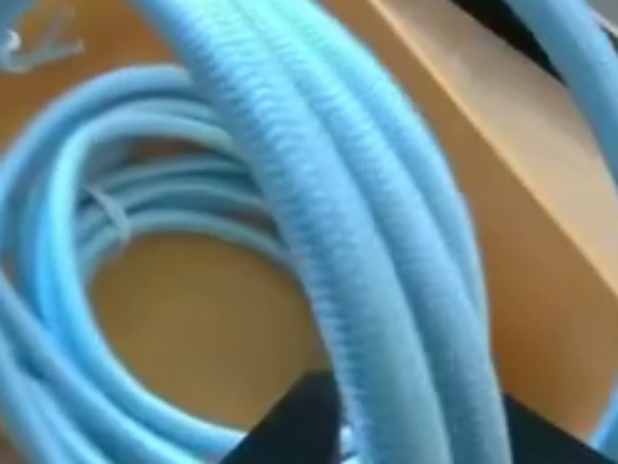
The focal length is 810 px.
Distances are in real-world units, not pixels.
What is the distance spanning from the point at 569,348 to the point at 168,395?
12.2cm

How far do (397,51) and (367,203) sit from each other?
0.530 ft

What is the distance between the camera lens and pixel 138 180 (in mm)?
250

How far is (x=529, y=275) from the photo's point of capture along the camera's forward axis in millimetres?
234

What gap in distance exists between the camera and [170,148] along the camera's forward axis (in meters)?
0.26

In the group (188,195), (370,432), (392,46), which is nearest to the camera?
(370,432)

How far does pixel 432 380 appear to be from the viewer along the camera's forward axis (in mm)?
74

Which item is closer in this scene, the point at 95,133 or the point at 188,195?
the point at 95,133

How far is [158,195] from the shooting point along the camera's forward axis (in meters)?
0.25

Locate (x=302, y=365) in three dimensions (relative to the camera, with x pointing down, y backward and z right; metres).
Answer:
(0.044, -0.264, -0.002)

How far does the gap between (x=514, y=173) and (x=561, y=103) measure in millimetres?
114

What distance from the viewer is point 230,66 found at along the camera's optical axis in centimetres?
7.5

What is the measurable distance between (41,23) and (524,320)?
16.5 centimetres

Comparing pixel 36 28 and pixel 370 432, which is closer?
pixel 370 432

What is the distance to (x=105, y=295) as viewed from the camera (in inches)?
9.95

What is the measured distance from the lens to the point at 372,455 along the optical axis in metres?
0.07

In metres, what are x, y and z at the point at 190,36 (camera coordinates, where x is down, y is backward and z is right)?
(-0.018, -0.077, -0.011)

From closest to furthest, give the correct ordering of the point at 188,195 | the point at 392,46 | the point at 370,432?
the point at 370,432
the point at 392,46
the point at 188,195

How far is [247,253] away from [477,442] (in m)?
0.20

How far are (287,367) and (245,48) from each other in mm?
197

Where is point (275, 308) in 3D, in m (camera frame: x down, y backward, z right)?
(0.025, -0.267, -0.011)

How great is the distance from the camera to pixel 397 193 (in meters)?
0.07
